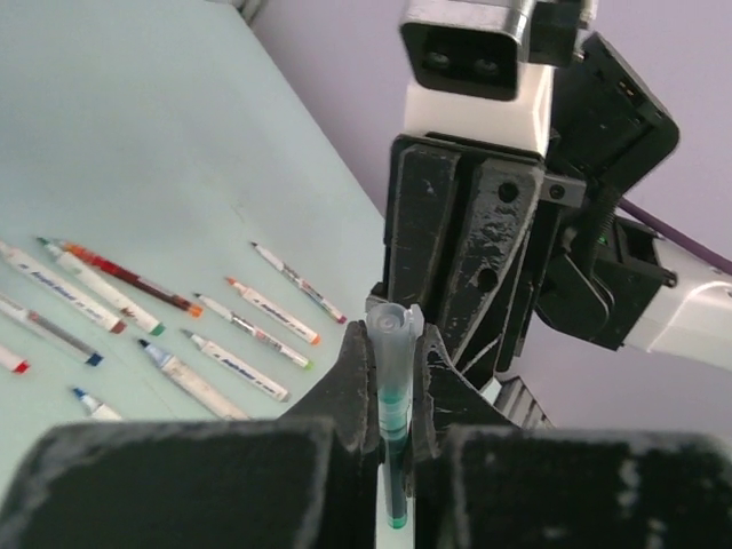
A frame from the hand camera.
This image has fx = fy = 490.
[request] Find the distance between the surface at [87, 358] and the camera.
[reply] 368 mm
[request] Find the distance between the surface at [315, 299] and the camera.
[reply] 557 mm
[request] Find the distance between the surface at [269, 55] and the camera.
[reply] 752 mm
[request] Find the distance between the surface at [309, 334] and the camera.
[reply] 519 mm
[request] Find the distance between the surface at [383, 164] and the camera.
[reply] 767 mm
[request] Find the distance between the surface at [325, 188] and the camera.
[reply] 681 mm
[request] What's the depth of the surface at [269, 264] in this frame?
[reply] 543 mm
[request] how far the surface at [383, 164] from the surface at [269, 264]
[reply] 306 mm
